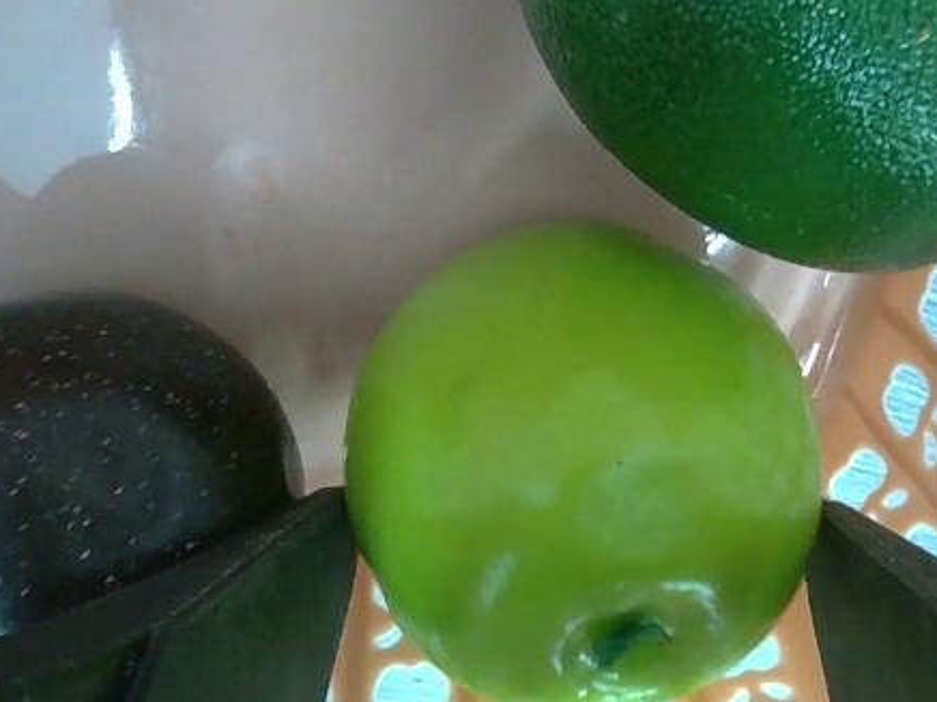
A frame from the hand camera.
Prompt: To guide a person at the camera from the dark green fruit seen at 847,46 to the speckled dark fruit seen at 76,434, do I say go left or right? Answer in JSON.
Response: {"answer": "left"}

Prompt: To crop the speckled dark fruit seen at 76,434 out of this picture while leaving the dark green fruit seen at 847,46 in, which edge, left or right, should the crop come from? Answer in JSON.
Response: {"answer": "left"}

